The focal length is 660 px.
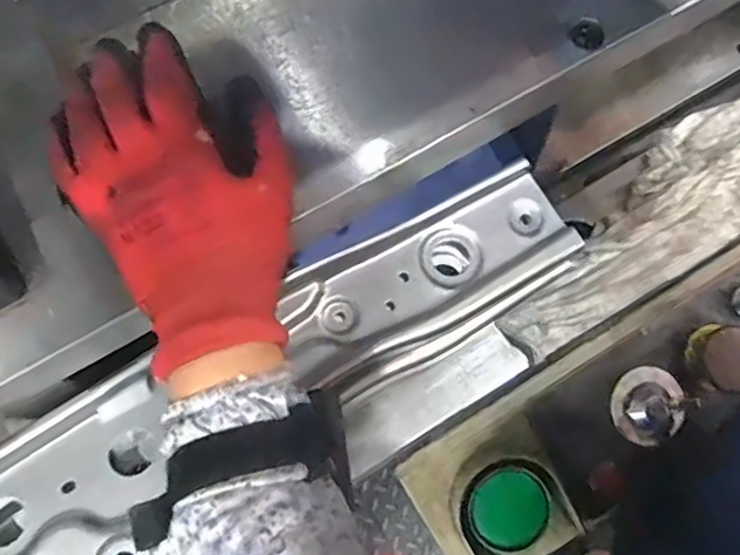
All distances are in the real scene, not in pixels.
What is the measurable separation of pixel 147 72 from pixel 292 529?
22.8 centimetres

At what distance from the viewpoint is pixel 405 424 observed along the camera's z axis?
572 mm

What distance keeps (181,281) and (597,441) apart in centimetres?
41.4

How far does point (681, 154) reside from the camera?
1.937ft

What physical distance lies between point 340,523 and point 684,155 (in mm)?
473

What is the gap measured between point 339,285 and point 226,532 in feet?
0.621

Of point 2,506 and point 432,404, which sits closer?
point 2,506

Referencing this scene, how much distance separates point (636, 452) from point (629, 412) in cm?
3.6

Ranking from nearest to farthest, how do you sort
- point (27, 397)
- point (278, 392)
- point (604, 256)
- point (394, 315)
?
point (278, 392) → point (27, 397) → point (394, 315) → point (604, 256)

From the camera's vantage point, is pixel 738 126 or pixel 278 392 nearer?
pixel 278 392

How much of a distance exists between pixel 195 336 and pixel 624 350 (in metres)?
0.412

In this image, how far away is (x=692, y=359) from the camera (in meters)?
0.589

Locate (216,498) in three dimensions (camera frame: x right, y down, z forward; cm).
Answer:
(-6.3, 9.4, 29.8)

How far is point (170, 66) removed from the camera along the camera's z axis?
0.341 metres

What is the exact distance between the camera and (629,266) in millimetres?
573

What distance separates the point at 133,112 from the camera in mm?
337

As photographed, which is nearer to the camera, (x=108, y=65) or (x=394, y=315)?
(x=108, y=65)

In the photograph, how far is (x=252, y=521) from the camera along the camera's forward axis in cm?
28.8

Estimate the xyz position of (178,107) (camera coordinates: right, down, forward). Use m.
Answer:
(-0.089, -0.082, 0.331)

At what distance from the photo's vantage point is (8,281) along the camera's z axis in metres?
0.364

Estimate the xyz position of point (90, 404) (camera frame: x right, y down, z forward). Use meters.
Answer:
(-0.163, 0.075, 0.422)

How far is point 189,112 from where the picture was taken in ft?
1.085

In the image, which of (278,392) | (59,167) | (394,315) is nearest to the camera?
(278,392)
